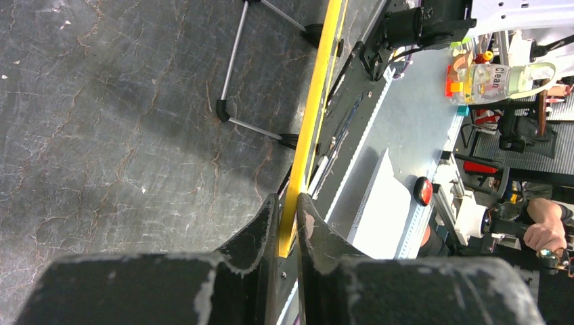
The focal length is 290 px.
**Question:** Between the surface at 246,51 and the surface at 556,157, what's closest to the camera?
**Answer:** the surface at 246,51

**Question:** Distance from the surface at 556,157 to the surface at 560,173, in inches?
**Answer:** approximately 7.3 in

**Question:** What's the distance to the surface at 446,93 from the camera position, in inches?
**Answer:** approximately 32.9 in

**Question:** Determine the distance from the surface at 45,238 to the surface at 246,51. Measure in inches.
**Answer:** approximately 10.5 in

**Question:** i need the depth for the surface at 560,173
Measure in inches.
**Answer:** approximately 124.9 in

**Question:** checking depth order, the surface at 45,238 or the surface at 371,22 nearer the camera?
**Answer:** the surface at 45,238

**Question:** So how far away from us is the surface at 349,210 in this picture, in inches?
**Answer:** approximately 21.4 in

